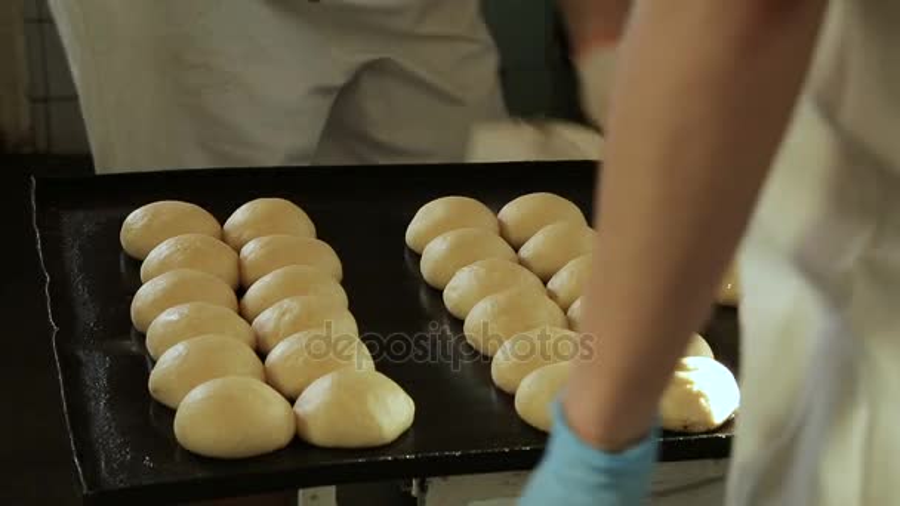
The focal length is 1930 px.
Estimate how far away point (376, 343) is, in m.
1.566
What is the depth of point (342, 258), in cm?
169.7
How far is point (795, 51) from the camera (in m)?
0.978
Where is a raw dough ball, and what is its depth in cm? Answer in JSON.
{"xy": [353, 410], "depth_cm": 141.9}
